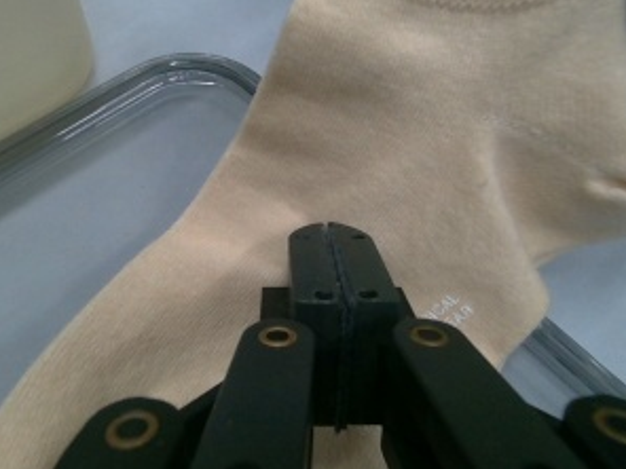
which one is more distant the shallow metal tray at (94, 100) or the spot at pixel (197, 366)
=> the shallow metal tray at (94, 100)
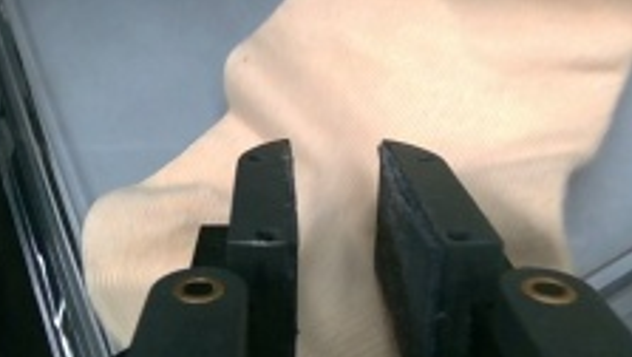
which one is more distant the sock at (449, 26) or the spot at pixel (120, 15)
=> the spot at pixel (120, 15)
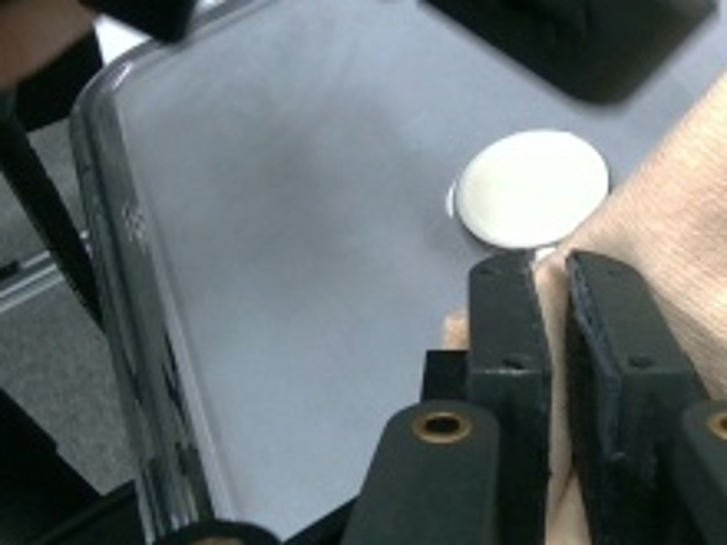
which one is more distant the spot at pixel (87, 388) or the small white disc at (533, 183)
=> the spot at pixel (87, 388)
